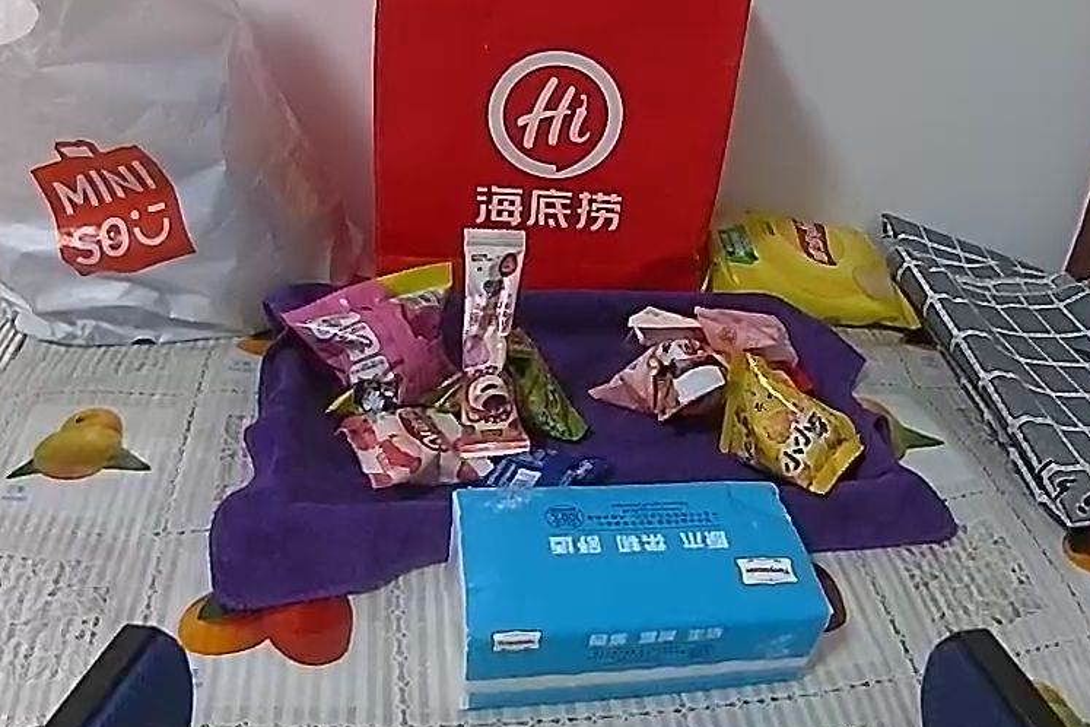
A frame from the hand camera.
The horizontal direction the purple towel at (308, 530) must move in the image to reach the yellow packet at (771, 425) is right.
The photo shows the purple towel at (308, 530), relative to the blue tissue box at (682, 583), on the left.
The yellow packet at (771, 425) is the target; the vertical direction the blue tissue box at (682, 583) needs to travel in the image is up.
